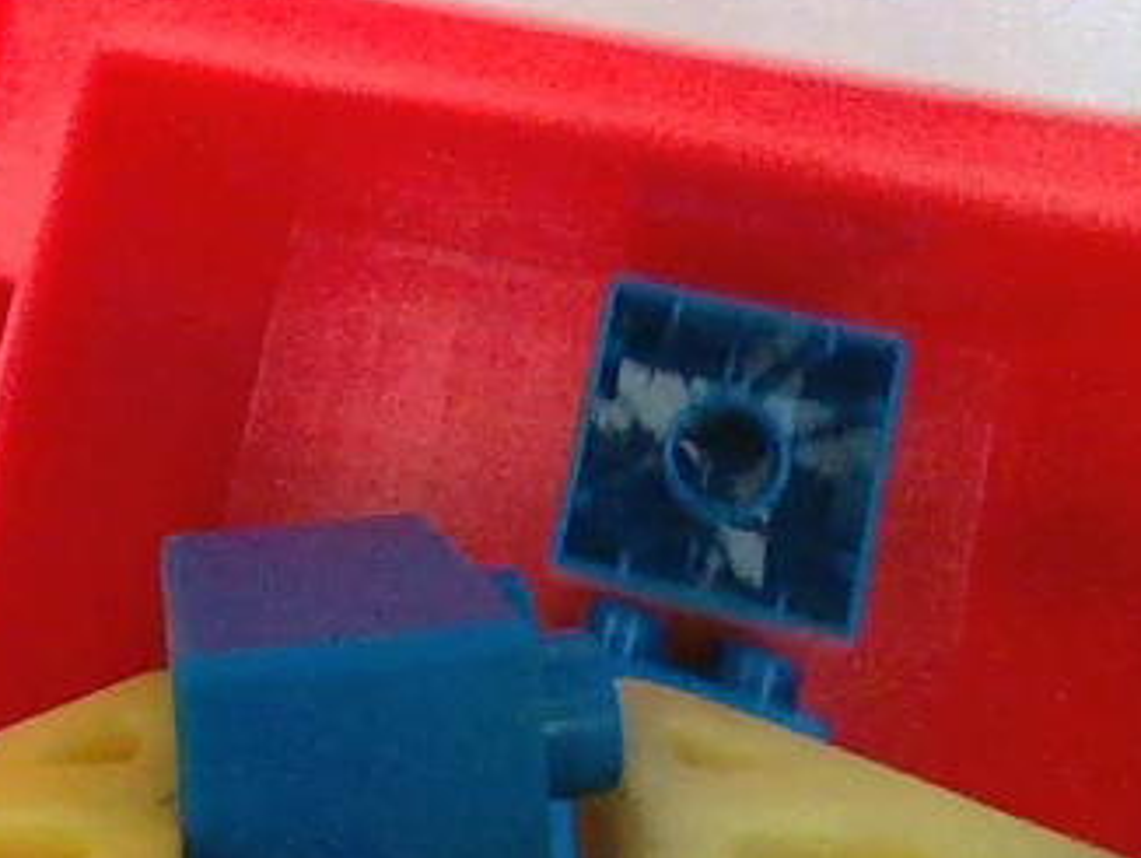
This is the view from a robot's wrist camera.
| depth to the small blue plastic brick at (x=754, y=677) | 149 mm |
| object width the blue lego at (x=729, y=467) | 31 mm |
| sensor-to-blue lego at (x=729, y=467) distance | 144 mm |
